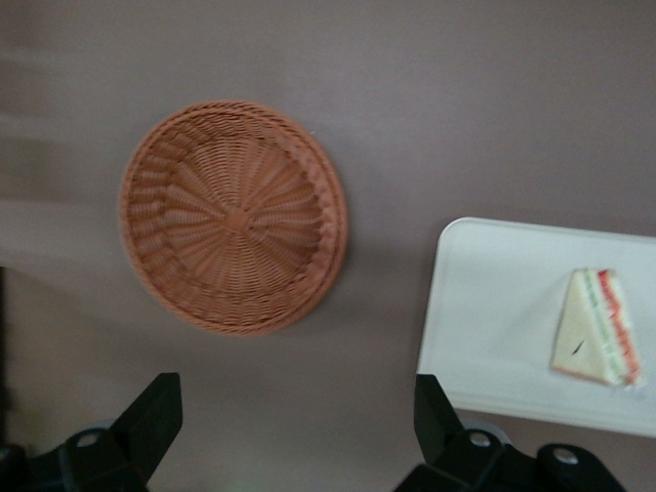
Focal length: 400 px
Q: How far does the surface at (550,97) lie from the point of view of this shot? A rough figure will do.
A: 48 cm
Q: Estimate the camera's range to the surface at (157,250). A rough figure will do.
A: 54 cm
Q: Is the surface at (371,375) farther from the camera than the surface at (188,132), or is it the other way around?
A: the surface at (371,375)
